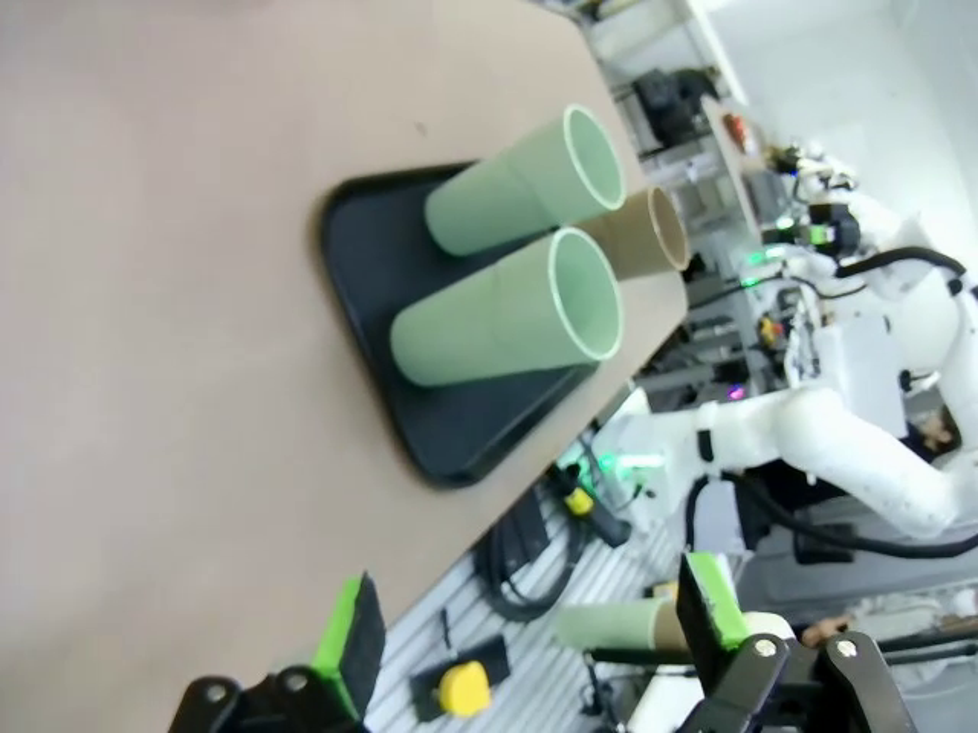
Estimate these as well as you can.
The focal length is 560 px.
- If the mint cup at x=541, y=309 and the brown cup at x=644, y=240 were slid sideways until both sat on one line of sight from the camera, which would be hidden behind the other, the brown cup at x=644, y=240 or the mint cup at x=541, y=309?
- The brown cup.
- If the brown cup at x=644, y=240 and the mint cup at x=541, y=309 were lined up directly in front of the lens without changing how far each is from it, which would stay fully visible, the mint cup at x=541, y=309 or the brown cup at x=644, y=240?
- The mint cup.
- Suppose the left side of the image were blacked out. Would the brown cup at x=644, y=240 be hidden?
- No.
